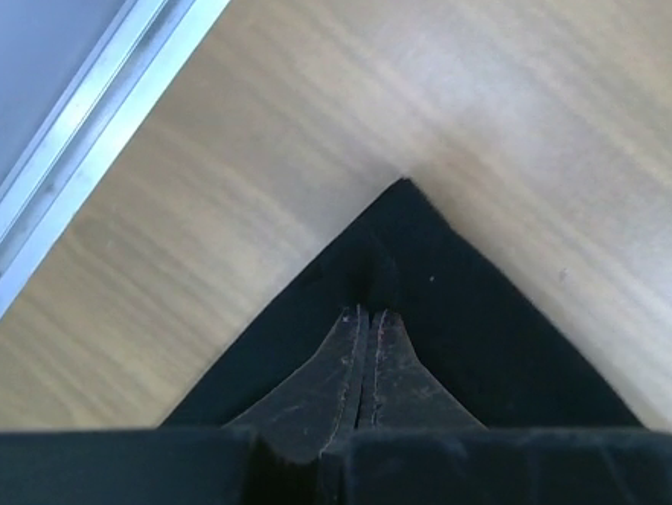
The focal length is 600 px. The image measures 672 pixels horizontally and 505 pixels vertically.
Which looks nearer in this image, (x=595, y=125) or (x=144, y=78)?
(x=595, y=125)

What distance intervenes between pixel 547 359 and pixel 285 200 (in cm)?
11.8

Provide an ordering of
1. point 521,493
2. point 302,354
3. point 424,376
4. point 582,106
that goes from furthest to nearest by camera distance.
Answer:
point 302,354 > point 582,106 > point 424,376 > point 521,493

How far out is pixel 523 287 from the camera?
8.66 inches

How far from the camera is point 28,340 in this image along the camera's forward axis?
0.26m

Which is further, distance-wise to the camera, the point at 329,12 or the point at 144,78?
the point at 144,78

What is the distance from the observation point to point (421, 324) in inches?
8.99

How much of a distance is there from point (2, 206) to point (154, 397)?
0.11m

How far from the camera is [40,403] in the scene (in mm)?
267

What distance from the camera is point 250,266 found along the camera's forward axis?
0.785 ft

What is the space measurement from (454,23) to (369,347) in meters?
0.14

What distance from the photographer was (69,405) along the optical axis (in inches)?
10.43

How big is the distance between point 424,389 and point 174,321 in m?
0.18

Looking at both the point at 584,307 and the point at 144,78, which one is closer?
the point at 584,307

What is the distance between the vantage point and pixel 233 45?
22.6 cm

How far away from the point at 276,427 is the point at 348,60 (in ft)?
0.56

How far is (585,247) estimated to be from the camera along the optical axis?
0.21 m

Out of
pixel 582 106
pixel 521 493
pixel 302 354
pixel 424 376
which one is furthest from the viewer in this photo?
pixel 302 354

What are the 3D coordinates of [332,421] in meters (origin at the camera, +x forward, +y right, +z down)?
(0.080, 0.000, 0.023)

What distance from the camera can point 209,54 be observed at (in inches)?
9.00

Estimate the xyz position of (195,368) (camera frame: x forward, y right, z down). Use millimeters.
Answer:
(251, -57, 48)

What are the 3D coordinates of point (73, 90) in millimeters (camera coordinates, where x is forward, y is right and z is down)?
(267, -111, -69)

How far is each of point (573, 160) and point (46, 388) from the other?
23.5 cm
